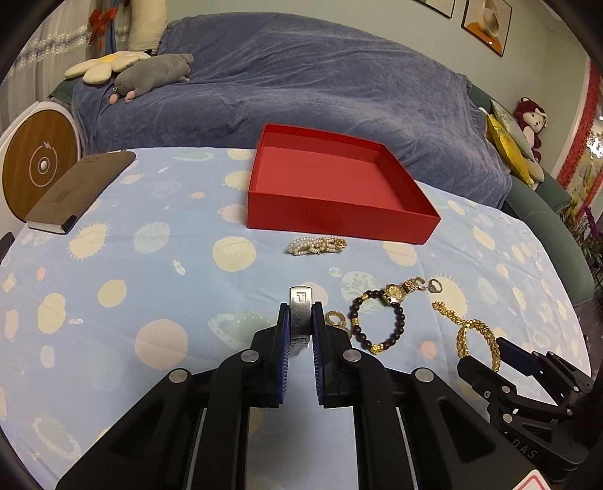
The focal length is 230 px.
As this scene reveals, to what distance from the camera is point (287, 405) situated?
144 mm

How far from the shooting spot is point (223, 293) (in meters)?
0.198

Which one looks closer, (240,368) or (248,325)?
(240,368)

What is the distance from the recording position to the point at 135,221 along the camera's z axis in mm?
232

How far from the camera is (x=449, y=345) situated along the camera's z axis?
196 mm

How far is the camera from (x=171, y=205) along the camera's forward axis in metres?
0.261

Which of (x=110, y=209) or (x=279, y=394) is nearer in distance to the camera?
(x=279, y=394)

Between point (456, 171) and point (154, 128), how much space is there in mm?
1263

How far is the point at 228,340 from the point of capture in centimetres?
17.0

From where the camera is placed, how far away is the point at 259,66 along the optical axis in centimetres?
87.5

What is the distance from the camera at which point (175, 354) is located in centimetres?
15.1

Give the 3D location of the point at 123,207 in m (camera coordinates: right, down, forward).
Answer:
(-0.243, -0.062, 0.243)

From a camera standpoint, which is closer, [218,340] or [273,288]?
[218,340]

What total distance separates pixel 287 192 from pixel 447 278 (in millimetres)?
248

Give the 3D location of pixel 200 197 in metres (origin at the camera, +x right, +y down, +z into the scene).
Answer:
(-0.134, -0.074, 0.280)

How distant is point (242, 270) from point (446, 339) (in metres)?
0.222

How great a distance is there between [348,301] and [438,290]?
124 mm

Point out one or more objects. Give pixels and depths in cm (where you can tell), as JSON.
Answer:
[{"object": "brown notebook", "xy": [79, 192]}, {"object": "silver watch band", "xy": [300, 307]}, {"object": "blue blanket", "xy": [302, 86], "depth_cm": 90.2}, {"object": "empty red box", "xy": [339, 188], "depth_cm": 35.0}]
